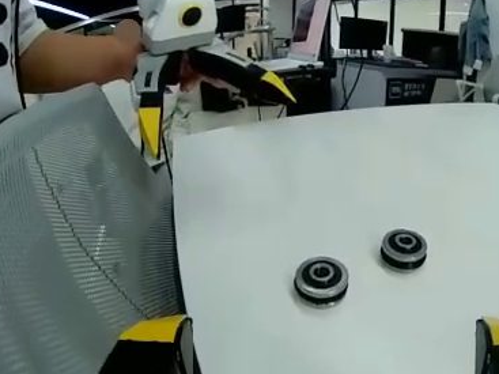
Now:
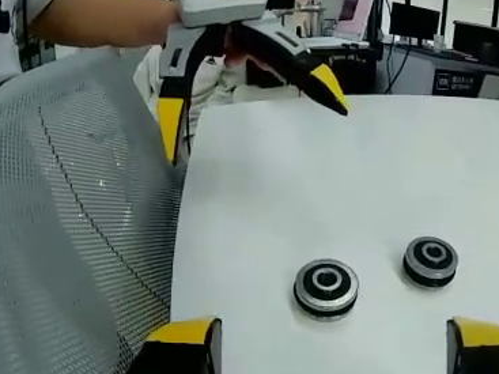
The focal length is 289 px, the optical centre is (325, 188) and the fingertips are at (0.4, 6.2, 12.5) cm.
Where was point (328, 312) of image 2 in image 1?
[326, 298]
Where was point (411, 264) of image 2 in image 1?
[387, 252]
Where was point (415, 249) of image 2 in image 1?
[389, 240]
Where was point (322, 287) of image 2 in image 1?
[319, 279]
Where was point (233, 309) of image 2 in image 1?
[242, 307]
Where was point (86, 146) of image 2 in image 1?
[79, 181]
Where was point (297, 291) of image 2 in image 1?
[297, 284]
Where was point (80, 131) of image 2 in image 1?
[73, 167]
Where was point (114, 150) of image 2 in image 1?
[104, 184]
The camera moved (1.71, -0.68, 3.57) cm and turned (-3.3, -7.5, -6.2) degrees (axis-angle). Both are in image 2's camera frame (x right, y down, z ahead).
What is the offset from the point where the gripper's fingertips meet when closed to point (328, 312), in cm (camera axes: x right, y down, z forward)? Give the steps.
In image 1: (326, 298)
Lens distortion: small
Without the rotation = (326, 298) rotated by (3.3, 7.5, 6.2) degrees = (353, 281)
Parallax in y = 281 - 312 = -31 px
Pixels from centre = 281 - 188 = 93 px
Depth = (focal length * move down - pixels from centre * move ahead) / parallax = (289 * (-0.68) - 93 * 3.57) / (-31) = (-196.52 - 332.01) / (-31) = -528.53 / (-31) = 17.0 cm
Right of the camera ~ 0.2 cm
Down from the camera ~ 7.8 cm
Offset = (right, down, depth) - fingertips = (0.2, 7.8, 17.0) - (0.4, 6.2, 12.5) = (-0.2, 1.6, 4.5) cm
Would closing now pinch that exact spot? no
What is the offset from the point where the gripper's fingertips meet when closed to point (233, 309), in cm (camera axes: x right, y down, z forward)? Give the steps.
In image 1: (242, 307)
Lens distortion: large, but it mostly cancels out here
Without the rotation = (242, 307) rotated by (3.3, 7.5, 6.2) degrees = (272, 278)
Parallax in x = 272 - 233 = 39 px
Pixels from centre = 272 - 325 = -53 px
Depth = (focal length * move right - pixels from centre * move ahead) / parallax = (289 * 1.71 - (-53) * 3.57) / 39 = (494.19 - (-189.21)) / 39 = 683.4 / 39 = 17.5 cm
Right of the camera ~ -6.2 cm
Down from the camera ~ 8.1 cm
Offset = (right, down, depth) - fingertips = (-6.2, 8.1, 17.5) - (0.4, 6.2, 12.5) = (-6.6, 1.9, 5.0) cm
Would closing now pinch that exact spot? no
